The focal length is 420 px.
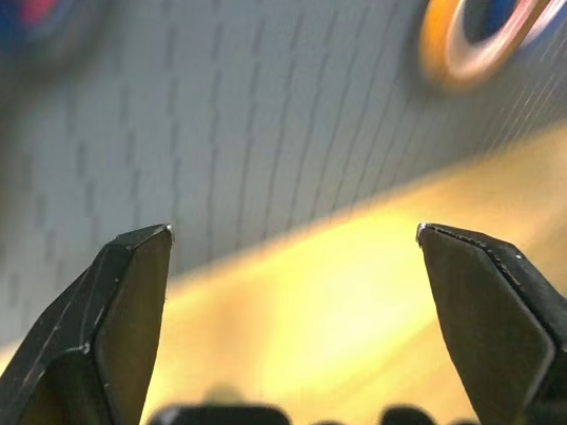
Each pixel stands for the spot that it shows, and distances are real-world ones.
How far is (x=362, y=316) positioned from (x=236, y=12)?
0.752ft

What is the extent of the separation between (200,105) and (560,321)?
7.53 inches

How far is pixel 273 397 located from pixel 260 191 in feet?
0.454

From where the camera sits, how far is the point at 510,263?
0.078 m

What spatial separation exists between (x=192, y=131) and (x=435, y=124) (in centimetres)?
23.9

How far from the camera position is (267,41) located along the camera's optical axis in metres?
0.216

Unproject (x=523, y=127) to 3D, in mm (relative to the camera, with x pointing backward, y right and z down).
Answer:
(-501, 285, -102)

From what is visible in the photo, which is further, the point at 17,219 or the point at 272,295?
the point at 272,295

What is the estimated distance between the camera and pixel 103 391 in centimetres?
6.4

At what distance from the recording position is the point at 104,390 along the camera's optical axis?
64 millimetres

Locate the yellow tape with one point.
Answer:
(484,11)

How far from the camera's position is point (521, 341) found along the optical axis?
7.1cm

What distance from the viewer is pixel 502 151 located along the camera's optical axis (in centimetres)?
50.6

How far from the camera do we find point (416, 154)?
39.1 cm

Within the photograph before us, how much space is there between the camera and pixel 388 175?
0.387m

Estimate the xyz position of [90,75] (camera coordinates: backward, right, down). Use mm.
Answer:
(-174, -84, -60)

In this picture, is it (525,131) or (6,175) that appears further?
(525,131)

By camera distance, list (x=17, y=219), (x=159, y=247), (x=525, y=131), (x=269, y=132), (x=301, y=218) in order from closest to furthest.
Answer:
1. (x=159, y=247)
2. (x=17, y=219)
3. (x=269, y=132)
4. (x=301, y=218)
5. (x=525, y=131)
